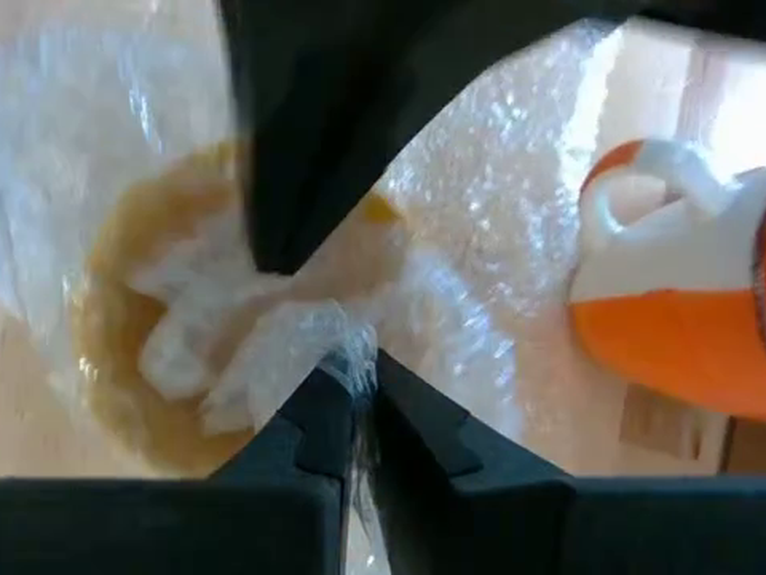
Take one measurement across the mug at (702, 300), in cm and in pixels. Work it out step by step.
True size ≈ 8.9 cm
Edge pixels: (698, 405), (709, 162)
Size in the image = √((709 − 698)² + (405 − 162)²) = 243 px
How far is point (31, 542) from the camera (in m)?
0.036
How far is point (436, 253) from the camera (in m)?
0.213
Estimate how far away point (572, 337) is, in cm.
22.5
